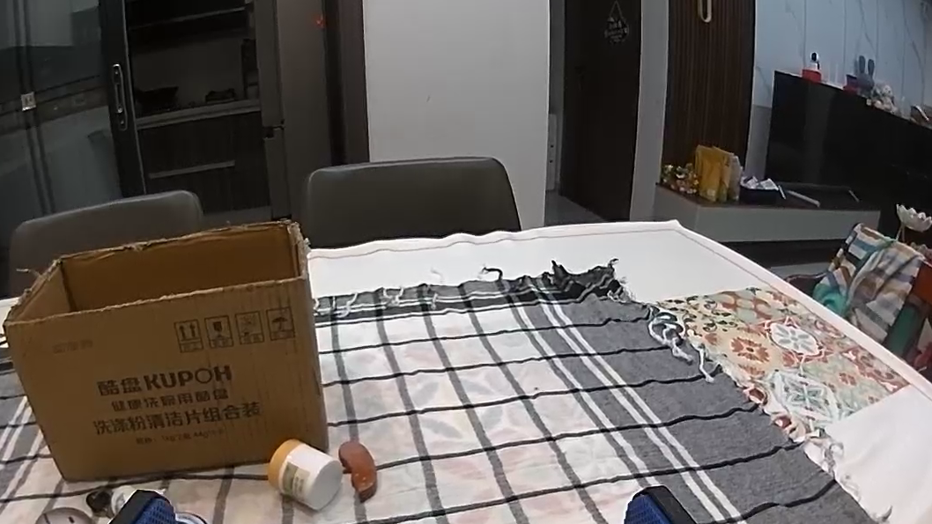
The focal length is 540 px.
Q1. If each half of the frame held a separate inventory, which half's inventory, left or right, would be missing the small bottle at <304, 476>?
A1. right

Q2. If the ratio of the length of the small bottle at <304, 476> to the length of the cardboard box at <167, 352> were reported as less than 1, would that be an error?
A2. no

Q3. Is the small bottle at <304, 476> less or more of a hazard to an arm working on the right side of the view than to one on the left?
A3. less

